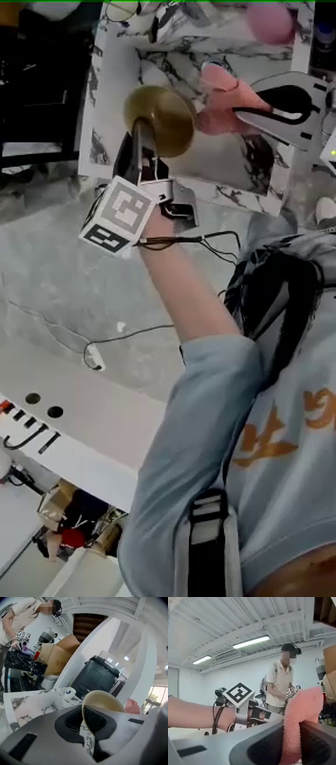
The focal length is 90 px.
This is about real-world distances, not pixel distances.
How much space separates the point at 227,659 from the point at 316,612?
3.818 m

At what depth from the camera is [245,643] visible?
9.333ft

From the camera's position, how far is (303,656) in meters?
3.216

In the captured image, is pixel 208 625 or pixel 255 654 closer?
pixel 208 625

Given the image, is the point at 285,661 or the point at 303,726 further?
the point at 285,661

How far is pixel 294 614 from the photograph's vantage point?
1.887 m

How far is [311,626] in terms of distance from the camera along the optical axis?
2.023 metres

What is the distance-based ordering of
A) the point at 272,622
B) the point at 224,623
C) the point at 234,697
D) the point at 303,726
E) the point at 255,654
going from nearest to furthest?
1. the point at 303,726
2. the point at 234,697
3. the point at 272,622
4. the point at 224,623
5. the point at 255,654

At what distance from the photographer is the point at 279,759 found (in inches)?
3.58

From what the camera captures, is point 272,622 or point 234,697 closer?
point 234,697

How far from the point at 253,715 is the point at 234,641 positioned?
138.92 inches

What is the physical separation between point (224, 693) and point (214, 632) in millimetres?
3247

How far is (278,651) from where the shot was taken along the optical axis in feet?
11.236

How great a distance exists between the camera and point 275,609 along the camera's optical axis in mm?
1889

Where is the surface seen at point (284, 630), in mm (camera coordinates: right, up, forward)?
(958, 1648, 2701)

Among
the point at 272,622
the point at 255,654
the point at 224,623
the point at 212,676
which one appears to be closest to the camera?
the point at 272,622

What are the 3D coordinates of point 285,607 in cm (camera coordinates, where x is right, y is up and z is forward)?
(65.1, 175.1, 180.7)

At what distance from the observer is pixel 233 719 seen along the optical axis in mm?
242

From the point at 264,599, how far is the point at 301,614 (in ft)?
3.092

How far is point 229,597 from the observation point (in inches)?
66.61

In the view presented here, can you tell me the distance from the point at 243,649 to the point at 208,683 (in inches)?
107.57

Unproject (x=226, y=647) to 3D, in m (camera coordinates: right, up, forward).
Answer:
(-1.041, 1.275, 3.807)

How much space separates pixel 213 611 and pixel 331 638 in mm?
3892
